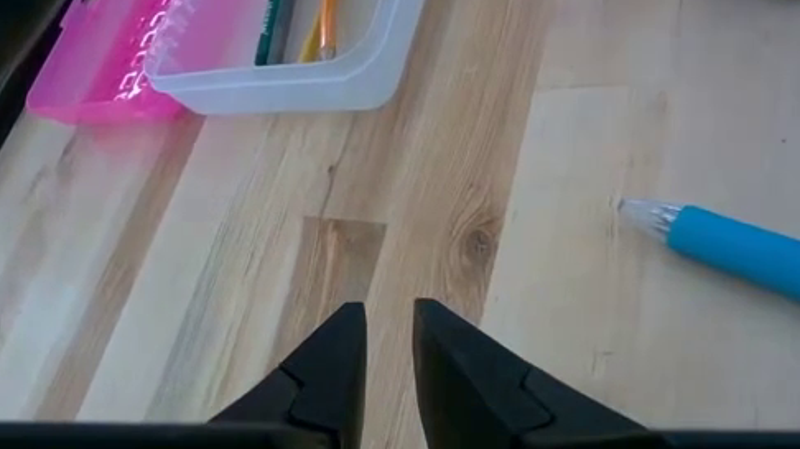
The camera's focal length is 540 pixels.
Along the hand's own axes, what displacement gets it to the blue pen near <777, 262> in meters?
right: 0.098 meters, then up: 0.004 meters, then forward: 0.025 meters
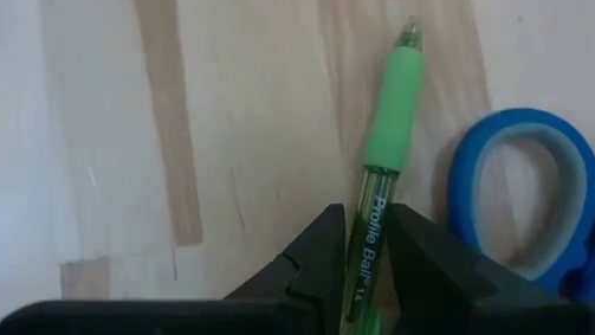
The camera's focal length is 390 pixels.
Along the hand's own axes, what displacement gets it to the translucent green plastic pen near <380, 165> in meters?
right: 0.002 meters, then up: 0.018 meters, then back: 0.004 meters
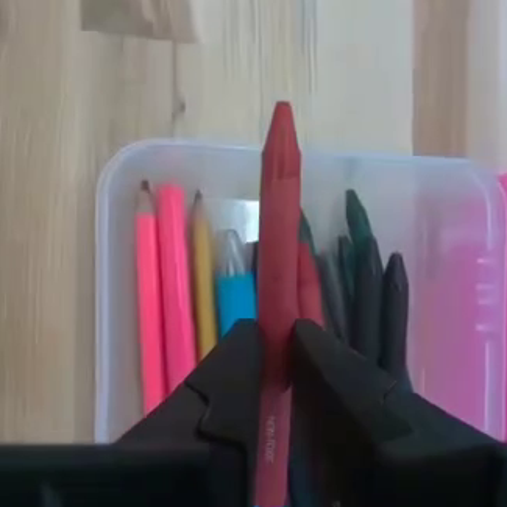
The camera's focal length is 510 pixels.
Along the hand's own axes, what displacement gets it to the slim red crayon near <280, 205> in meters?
right: 0.000 meters, then up: 0.030 meters, then back: 0.003 meters
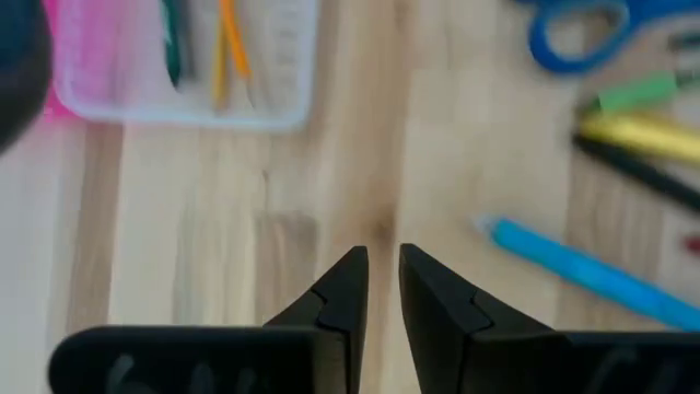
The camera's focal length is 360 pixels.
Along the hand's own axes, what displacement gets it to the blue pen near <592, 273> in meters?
right: 0.108 meters, then down: 0.037 meters, then forward: 0.054 meters
